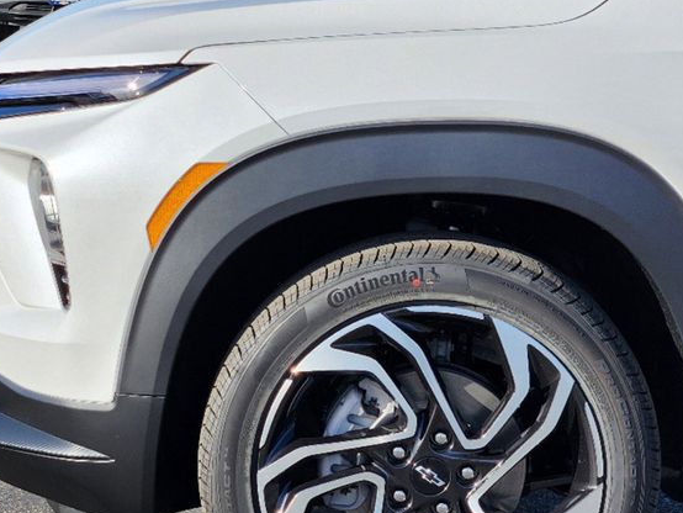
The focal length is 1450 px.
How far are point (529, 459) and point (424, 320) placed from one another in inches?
14.6

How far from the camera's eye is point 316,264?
2.72 meters

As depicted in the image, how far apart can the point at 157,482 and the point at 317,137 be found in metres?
0.72

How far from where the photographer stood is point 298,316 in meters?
2.65

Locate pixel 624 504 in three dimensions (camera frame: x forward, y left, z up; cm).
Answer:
(265, -52, -46)

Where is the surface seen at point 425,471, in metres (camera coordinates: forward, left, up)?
(2.69, -0.16, -0.40)

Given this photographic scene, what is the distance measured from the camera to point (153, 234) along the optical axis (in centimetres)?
261

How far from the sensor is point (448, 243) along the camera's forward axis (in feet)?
8.73

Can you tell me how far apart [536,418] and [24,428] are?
38.4 inches

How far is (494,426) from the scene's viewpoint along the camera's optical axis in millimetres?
2664

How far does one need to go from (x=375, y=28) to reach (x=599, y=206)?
508mm

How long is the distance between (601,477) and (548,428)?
0.14m

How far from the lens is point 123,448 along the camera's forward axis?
106 inches

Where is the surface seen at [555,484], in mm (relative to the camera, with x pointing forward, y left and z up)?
(2788, -416, -442)

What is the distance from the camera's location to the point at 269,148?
2589 mm

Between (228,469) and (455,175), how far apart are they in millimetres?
684

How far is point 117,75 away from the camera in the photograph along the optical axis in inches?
105

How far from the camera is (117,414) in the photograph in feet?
8.78
